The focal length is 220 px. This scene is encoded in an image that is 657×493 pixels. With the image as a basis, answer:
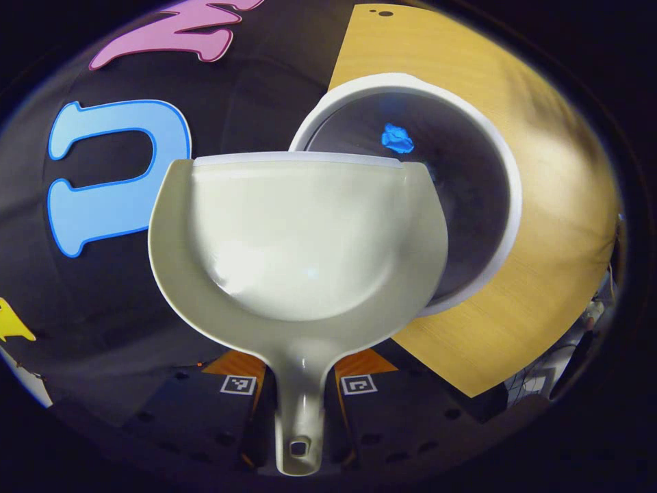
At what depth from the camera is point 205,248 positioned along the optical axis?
0.106 meters

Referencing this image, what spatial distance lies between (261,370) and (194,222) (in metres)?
0.092

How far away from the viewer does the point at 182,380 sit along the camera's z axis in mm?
55

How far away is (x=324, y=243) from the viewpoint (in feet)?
0.380

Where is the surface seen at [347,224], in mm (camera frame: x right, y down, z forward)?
(10, -13, 115)

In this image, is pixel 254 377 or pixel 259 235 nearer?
pixel 254 377

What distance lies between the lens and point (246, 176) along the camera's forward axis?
0.100 meters

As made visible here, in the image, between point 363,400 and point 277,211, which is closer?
point 363,400

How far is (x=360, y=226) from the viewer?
0.382 feet

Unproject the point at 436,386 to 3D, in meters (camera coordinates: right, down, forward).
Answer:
(0.044, 0.059, 0.060)

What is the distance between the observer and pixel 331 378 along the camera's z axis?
78 mm

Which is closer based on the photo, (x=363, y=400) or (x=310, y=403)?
(x=363, y=400)

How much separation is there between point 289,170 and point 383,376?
0.377 ft

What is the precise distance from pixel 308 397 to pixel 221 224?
0.114m

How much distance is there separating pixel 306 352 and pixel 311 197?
9.2 centimetres

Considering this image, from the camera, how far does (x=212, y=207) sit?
102 millimetres

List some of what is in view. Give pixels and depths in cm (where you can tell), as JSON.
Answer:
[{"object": "blue crumpled scrap", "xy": [397, 138]}, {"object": "dustpan", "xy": [298, 239], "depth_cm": 11.3}, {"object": "garbage bin", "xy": [503, 185]}, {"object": "bench", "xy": [549, 274]}]

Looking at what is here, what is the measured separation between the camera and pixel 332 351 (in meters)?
0.102
